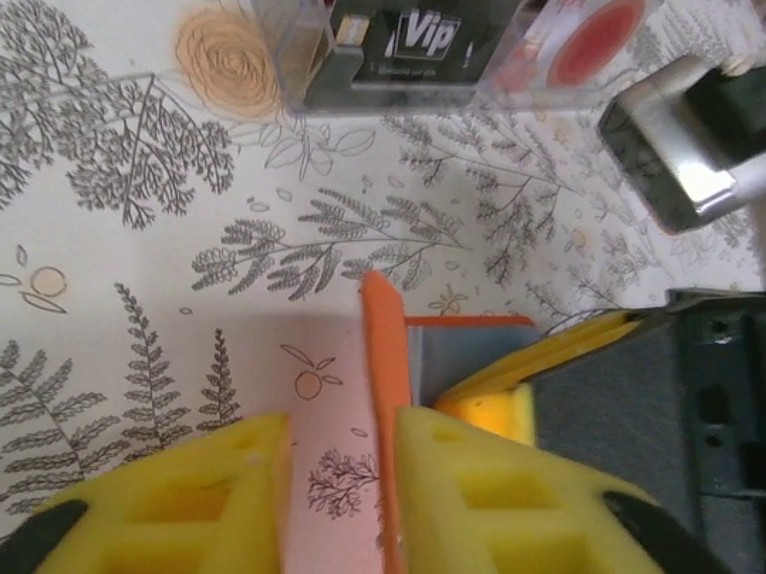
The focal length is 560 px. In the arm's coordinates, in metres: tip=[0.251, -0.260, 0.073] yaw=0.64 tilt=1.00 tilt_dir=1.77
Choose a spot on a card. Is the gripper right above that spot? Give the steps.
Card: at (428, 19)
Where the gripper would land: (214, 451)
Gap right in the image ~ 0.051 m
Gap up in the image ~ 0.137 m
Image right, in the arm's axes = (cos(yaw), sin(yaw)) = (cos(0.64), sin(0.64)) = (0.802, 0.597)
Image up, in the arm's axes = (-sin(yaw), cos(yaw)) = (-0.597, 0.802)
Move = gap right * image right + gap up * image up = 0.051 * (0.802, 0.597) + 0.137 * (-0.597, 0.802) = (-0.041, 0.140) m
Target = tip + move = (0.251, -0.260) + (-0.041, 0.140) = (0.210, -0.120) m
Length of the move = sqrt((-0.041)**2 + 0.140**2) = 0.146 m
Lined up (within 0.02 m)? 0.146 >= 0.02, so no
